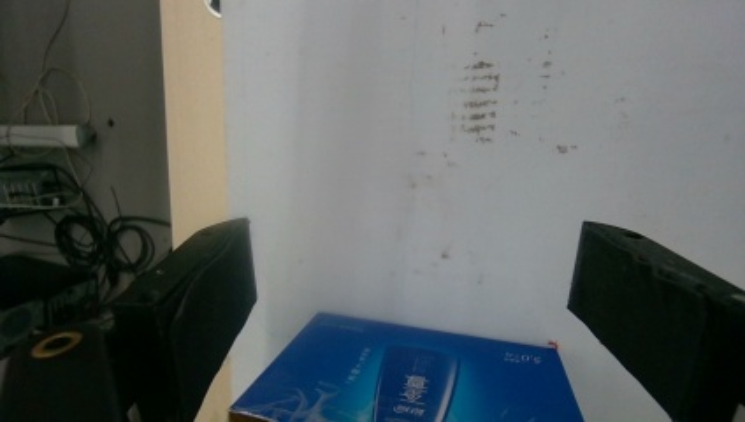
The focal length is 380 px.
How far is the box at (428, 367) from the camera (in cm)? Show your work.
Physical size ≈ 25.4 cm
Endpoints: (269, 367), (561, 367)
Apparent size = 561 - 269 = 292 px
Depth = focal length * physical size / apparent size = 380 * 25.4 / 292 = 33.1 cm
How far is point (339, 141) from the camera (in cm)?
38.6
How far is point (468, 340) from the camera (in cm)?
37.7
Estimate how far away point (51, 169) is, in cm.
130.6
